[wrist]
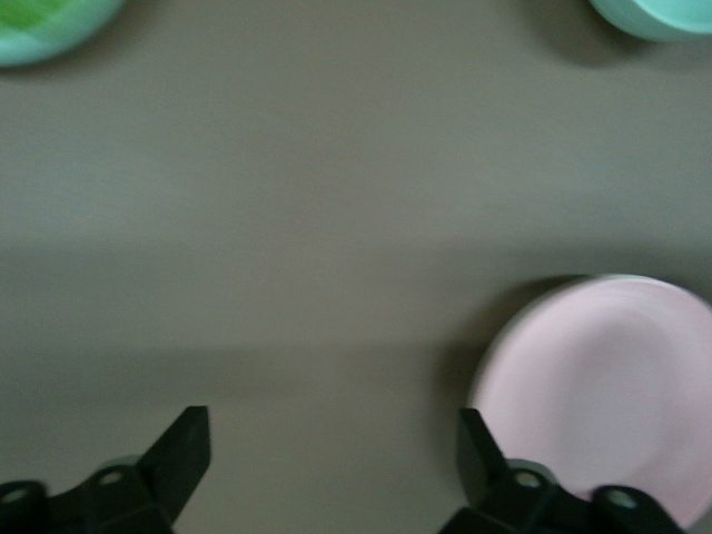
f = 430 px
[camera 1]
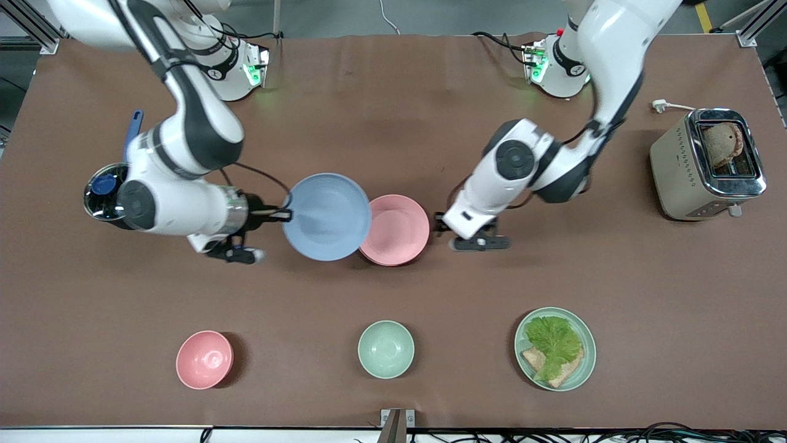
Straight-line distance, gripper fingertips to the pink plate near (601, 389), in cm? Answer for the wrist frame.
23 centimetres
